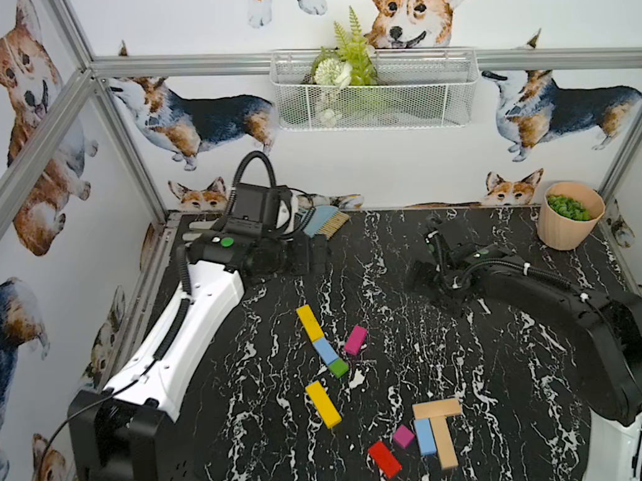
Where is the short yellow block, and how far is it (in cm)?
(306, 317), 102.6 cm
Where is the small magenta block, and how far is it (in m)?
(404, 436), 0.861 m
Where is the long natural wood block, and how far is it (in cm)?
(433, 409), 90.4 cm
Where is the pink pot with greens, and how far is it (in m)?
(569, 212), 1.074 m
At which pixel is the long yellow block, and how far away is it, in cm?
(327, 410), 89.2 cm
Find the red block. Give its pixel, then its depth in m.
(386, 460), 0.834 m
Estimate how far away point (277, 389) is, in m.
0.93
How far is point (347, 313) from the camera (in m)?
1.04
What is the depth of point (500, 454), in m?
0.84
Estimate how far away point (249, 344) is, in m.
0.99
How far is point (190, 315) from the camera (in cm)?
50.1
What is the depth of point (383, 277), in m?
1.11
